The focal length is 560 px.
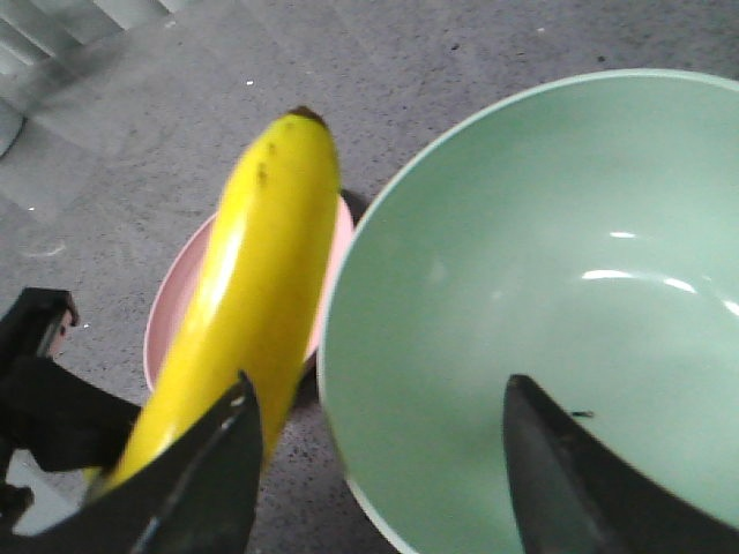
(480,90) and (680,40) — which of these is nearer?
(680,40)

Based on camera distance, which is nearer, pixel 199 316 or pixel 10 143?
pixel 199 316

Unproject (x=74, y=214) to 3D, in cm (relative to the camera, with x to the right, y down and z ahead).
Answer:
(-37.9, -6.4, 72.1)

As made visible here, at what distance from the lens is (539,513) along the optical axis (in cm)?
9.2

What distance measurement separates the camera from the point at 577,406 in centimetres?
25.4

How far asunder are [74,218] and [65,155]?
0.672 ft

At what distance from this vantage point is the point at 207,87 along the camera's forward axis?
2.287ft

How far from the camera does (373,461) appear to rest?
21.4 cm

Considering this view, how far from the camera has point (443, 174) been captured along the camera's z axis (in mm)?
267

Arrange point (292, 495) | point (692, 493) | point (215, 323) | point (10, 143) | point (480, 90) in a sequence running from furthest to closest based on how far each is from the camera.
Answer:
point (10, 143), point (480, 90), point (292, 495), point (692, 493), point (215, 323)

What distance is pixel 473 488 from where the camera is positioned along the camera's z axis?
233 millimetres

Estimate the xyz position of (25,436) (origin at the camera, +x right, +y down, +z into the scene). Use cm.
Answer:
(-11.6, 5.7, 18.9)

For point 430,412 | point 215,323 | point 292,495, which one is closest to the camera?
point 215,323

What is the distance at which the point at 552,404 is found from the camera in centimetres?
9.7

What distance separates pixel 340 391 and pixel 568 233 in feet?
0.431

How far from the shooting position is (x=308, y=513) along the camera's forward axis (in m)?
0.312

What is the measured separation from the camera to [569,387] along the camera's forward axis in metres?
0.260

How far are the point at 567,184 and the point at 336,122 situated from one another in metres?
0.282

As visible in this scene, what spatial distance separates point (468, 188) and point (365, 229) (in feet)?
0.175

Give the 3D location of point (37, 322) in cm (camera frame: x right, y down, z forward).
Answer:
(-13.3, 2.3, 22.5)

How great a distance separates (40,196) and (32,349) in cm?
70.8

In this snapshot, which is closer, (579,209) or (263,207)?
(263,207)

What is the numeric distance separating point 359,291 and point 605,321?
0.116m
